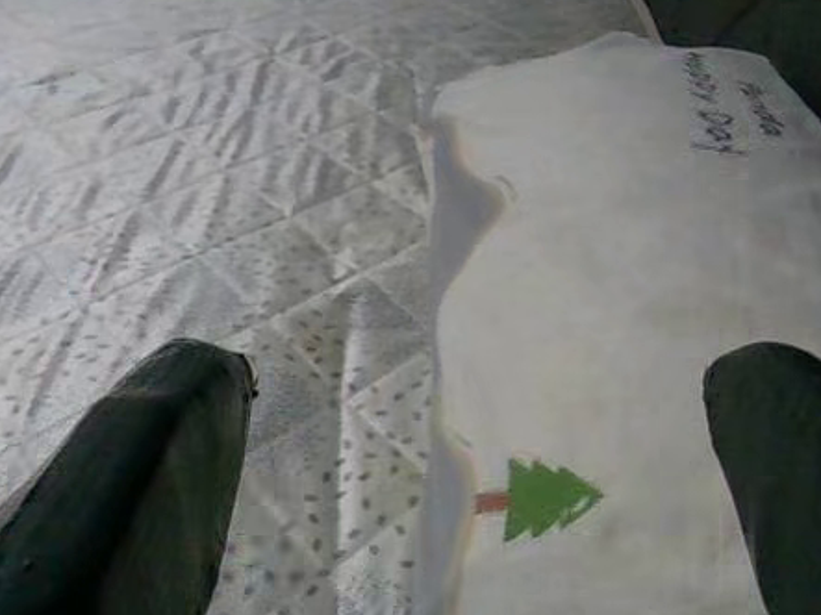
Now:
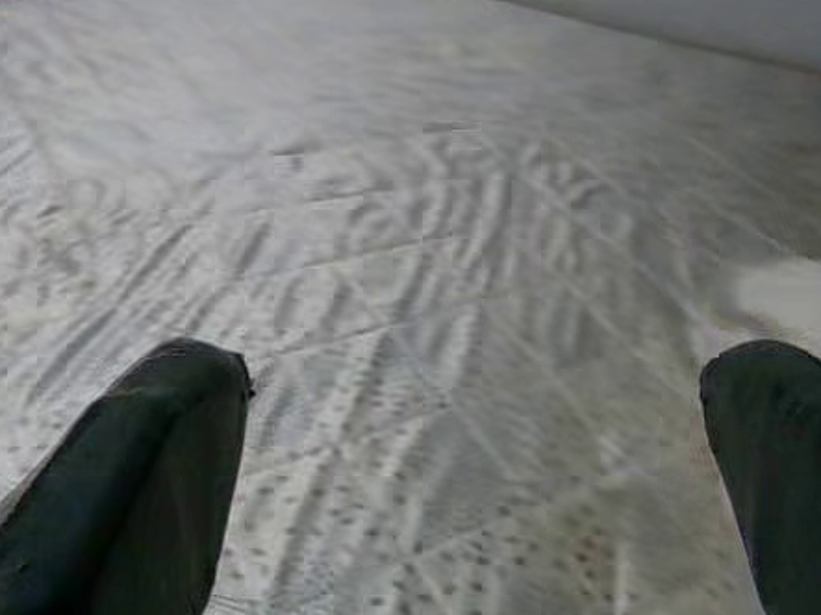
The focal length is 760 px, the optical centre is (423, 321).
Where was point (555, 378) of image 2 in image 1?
[295, 218]
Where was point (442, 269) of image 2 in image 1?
[192, 151]
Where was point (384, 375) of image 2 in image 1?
[131, 244]
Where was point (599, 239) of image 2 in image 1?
[346, 99]
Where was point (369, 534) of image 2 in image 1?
[113, 365]
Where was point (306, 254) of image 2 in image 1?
[59, 163]
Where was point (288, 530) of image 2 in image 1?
[36, 377]
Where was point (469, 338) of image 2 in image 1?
[216, 201]
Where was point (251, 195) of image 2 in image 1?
[5, 122]
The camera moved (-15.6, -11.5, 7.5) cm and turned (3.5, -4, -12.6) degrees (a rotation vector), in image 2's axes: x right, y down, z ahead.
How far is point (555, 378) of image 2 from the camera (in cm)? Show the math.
Match in image 1: (295, 218)
Lens distortion: small
With the camera's turn undone = (295, 218) rotated by (-3.5, 4, 12.6) degrees = (369, 246)
Shift in x = 369 − 555 = -186 px
Pixels from centre = 369 − 423 = -54 px
Depth = (focal length × move right − pixels from centre × move ahead) ÷ shift = (760 × (-15.6) − (-54) × 7.5) ÷ (-186) = (-11856 − (-405)) ÷ (-186) = -11451 ÷ (-186) = 61.6 cm
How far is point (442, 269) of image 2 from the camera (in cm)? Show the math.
Match in image 1: (192, 151)
Lens distortion: small
With the camera's turn undone = (192, 151) rotated by (-3.5, 4, 12.6) degrees = (287, 162)
Shift in x = 287 − 442 = -155 px
Pixels from centre = 287 − 423 = -136 px
Depth = (focal length × move right − pixels from centre × move ahead) ÷ shift = (760 × (-15.6) − (-136) × 7.5) ÷ (-155) = (-11856 − (-1020)) ÷ (-155) = -10836 ÷ (-155) = 69.9 cm
